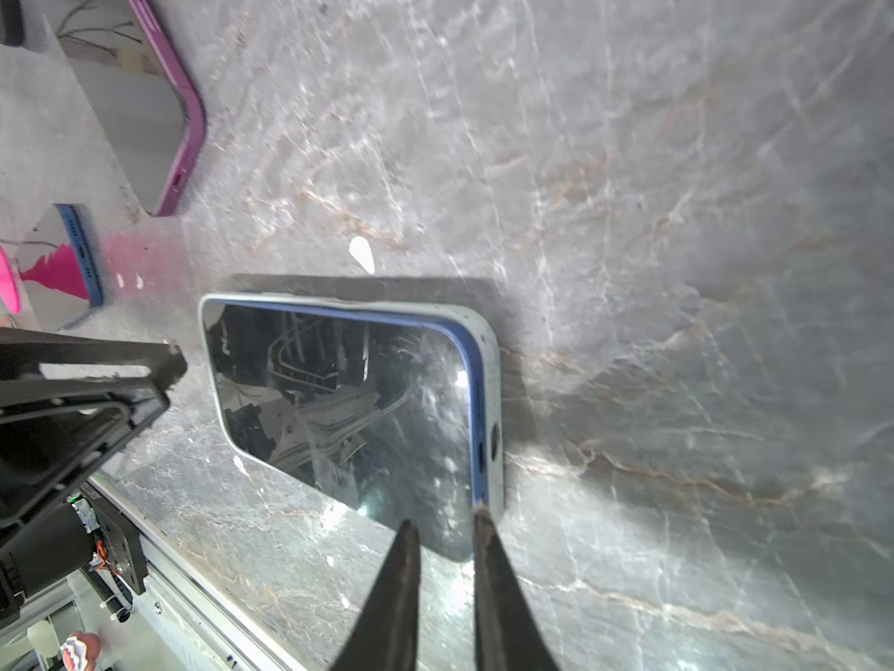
Question: Report the distance the blue-edged phone located at (54, 261) lies ahead of the fingertips along the gripper's heading.
Answer: Around 8.9 in to go.

Question: How far across, left or right, is the blue-edged phone located at (54, 261) from the jaws?
Answer: Should be 11.8 in left.

